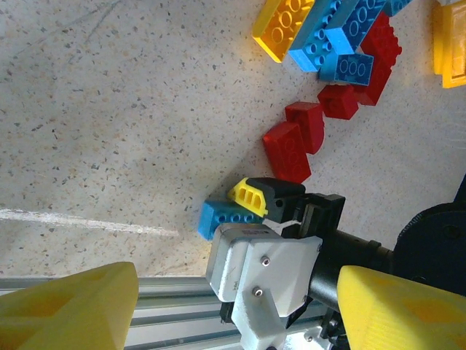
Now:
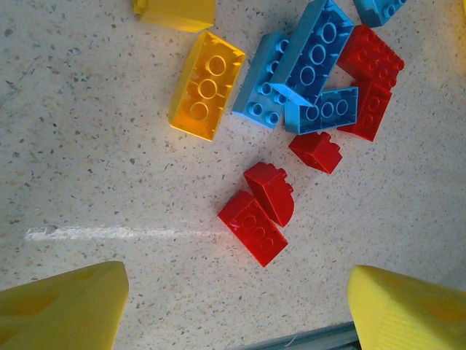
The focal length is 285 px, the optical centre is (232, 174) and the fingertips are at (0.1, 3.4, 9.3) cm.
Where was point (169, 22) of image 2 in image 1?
out of view
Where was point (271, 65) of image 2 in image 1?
[327, 16]
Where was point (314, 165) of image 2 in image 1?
[335, 114]
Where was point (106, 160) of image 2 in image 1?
[196, 59]
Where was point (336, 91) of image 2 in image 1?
[360, 54]
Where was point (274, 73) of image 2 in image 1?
[328, 23]
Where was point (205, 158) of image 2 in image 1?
[263, 84]
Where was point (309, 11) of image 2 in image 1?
out of view
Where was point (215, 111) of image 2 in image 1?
[286, 40]
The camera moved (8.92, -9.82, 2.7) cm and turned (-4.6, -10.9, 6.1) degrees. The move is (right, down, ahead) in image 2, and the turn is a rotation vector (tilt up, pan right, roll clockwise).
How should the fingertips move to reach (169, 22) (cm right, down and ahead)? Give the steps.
Same point in image 1: out of view, so can't triangulate
Depth ≈ 17.1 cm
Right of the camera = (x - centre x) × depth / focal length = (169 - 232) × 17.1 / 285 = -3.8 cm
Down from the camera = (y - centre y) × depth / focal length = (22 - 174) × 17.1 / 285 = -9.1 cm
From the fingertips = (right, down, depth) - fingertips = (-3.8, -9.1, 17.1) - (0.1, 3.4, 9.3) = (-3.9, -12.5, 7.8) cm
Would closing now pinch that exact spot? no
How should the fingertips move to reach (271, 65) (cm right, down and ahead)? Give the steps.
Same point in image 1: (327, 16)
Lens distortion: small
Without the rotation = (327, 16) rotated by (4.6, 10.9, -6.1) degrees = (377, -45)
Disparity in y = -45 - 65 = -110 px
Pixels from centre = -45 - 174 = -219 px
Depth = (focal length × move down - pixels from centre × move ahead) / disparity = (285 × (-9.82) - (-219) × 2.7) / (-110) = (-2798.7 - (-591.3)) / (-110) = -2207.4 / (-110) = 20.1 cm
Right of the camera = (x - centre x) × depth / focal length = (271 - 232) × 20.1 / 285 = 2.8 cm
Down from the camera = (y - centre y) × depth / focal length = (65 - 174) × 20.1 / 285 = -7.7 cm
From the fingertips = (right, down, depth) - fingertips = (2.8, -7.7, 20.1) - (0.1, 3.4, 9.3) = (2.7, -11.1, 10.8) cm
Would closing now pinch that exact spot? no
